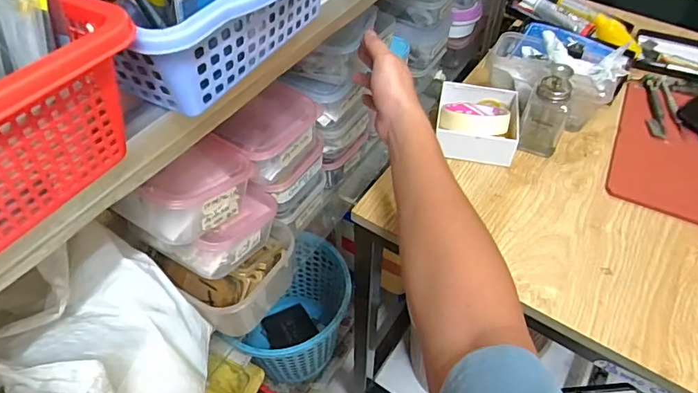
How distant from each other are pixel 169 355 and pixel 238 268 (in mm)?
131

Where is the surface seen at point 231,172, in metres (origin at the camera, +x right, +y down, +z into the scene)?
(-0.136, -0.028, 0.561)

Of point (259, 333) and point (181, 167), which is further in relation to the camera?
point (259, 333)

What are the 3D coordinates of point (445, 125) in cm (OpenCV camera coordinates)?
(12.0, -8.8, 58.7)

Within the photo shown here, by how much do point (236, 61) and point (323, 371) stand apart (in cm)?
82.0

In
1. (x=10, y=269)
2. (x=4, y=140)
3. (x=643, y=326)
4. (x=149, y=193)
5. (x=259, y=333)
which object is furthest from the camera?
(x=259, y=333)

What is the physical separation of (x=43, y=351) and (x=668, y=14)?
1288mm

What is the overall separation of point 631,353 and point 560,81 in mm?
296

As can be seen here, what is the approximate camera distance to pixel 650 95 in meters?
0.64

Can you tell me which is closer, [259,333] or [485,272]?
[485,272]

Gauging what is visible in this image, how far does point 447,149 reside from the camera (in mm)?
589

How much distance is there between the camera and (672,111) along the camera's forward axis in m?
0.60

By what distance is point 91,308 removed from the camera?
21.60 inches

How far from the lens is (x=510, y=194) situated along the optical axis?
567 mm

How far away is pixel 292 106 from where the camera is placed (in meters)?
0.64

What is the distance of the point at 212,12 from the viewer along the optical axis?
0.28 meters

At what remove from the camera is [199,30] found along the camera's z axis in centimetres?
27.5

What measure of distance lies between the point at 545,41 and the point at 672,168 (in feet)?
0.78

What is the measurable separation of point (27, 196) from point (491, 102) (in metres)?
0.53

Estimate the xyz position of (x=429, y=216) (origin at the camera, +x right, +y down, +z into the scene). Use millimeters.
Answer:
(73, 18, 430)

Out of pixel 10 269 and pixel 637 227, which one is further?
pixel 637 227

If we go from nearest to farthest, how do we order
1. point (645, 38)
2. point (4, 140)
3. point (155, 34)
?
1. point (4, 140)
2. point (155, 34)
3. point (645, 38)

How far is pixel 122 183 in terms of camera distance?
0.33m
